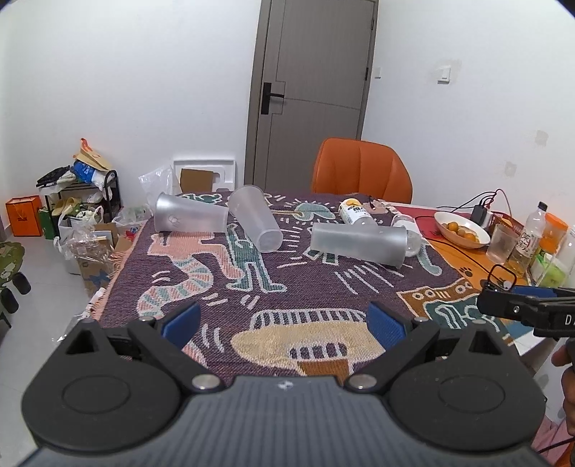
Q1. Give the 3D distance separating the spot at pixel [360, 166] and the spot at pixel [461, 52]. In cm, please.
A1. 83.8 centimeters

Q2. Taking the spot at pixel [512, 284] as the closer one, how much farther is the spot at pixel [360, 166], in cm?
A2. 64.1 centimeters

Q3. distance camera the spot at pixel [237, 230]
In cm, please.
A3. 56.9 centimeters

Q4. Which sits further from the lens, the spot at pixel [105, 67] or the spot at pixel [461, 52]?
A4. the spot at pixel [105, 67]

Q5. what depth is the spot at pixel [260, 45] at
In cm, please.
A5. 146.1 centimeters

